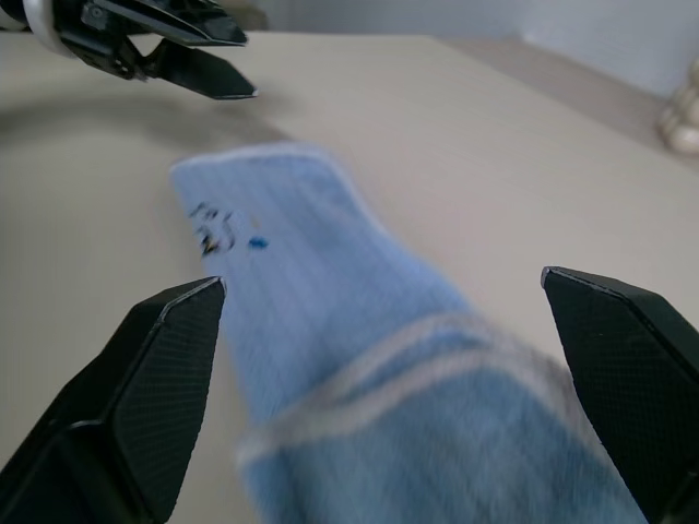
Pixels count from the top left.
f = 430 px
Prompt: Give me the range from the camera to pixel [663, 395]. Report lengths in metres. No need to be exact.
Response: Pixel [663, 395] sits 0.06 metres from the camera.

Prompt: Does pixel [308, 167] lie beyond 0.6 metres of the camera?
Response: No.

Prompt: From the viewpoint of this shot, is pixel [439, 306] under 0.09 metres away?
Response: No.

